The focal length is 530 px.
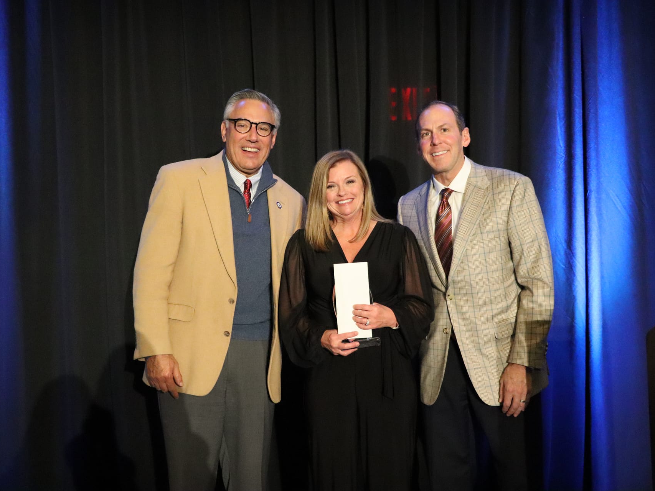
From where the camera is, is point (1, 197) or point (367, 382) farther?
point (1, 197)

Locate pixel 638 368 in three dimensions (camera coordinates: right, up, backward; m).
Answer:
(1.72, -0.68, -2.87)

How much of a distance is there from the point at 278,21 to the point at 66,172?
1415mm

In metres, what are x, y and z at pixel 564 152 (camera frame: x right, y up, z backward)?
(1.33, 0.52, -2.91)

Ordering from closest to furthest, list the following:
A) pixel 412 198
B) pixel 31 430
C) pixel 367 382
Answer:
pixel 367 382 → pixel 412 198 → pixel 31 430

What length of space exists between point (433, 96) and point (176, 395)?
81.3 inches

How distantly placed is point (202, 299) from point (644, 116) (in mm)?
2583

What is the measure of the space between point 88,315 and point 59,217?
0.55 metres

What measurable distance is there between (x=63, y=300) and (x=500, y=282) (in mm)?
2234

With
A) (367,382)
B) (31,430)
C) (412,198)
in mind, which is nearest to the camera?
(367,382)

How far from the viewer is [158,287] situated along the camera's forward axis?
6.80 feet

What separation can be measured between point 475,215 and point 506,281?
11.9 inches

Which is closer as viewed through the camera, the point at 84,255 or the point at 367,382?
the point at 367,382

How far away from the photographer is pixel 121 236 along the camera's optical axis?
285cm

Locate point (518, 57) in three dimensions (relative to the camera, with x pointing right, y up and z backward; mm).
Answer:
(1073, 1056, -2931)

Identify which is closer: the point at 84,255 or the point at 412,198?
the point at 412,198

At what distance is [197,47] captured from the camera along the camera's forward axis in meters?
2.89

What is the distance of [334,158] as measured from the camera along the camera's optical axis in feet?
6.91

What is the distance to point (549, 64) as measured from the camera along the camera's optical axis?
2902 millimetres

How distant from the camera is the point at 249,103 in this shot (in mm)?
2218

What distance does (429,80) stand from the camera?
117 inches

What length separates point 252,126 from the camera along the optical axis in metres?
2.20

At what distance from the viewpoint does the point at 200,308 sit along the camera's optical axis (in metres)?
2.12
